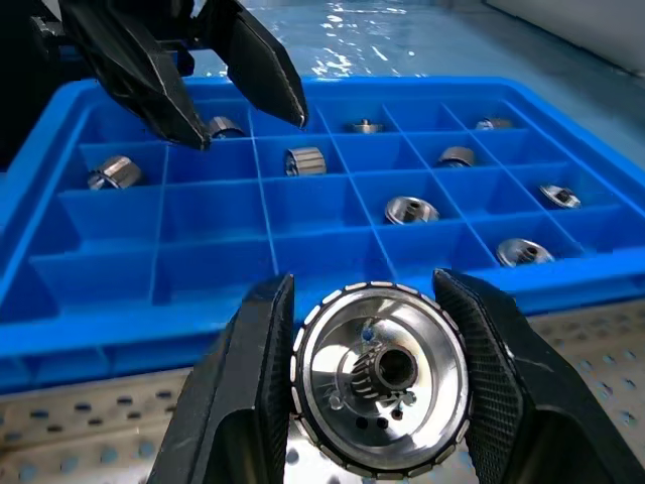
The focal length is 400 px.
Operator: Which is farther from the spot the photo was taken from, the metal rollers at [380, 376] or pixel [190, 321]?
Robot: pixel [190, 321]
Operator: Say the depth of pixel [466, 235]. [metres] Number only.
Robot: 0.222
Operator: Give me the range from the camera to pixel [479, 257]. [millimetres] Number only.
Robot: 212
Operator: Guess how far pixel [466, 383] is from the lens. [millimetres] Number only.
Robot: 75
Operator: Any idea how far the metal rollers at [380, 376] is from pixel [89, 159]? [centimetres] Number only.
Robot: 24.5
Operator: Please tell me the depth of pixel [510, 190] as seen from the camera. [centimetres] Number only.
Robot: 26.4
